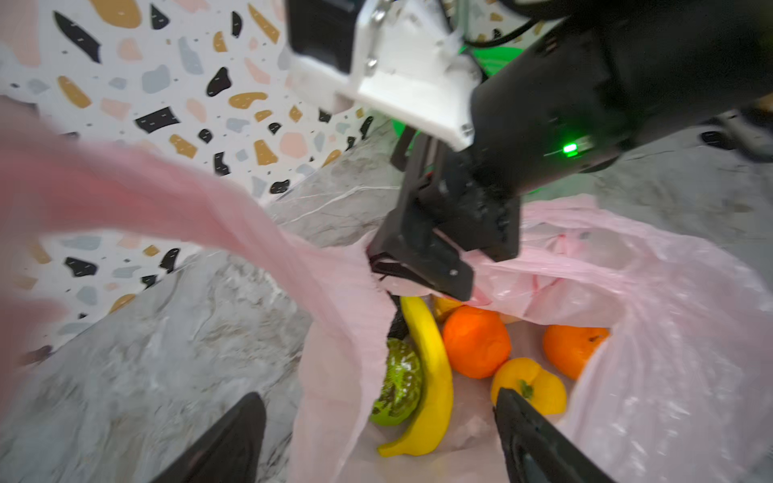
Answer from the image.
If the right side of the image is trimmed away right up to the gripper, is the banana seen at column 428, row 428 removed?
Yes

Using the usual image convention with the origin at the top-left corner, which has a smaller row index: the fruit seen at column 476, row 337 or the banana seen at column 428, row 428?
The fruit

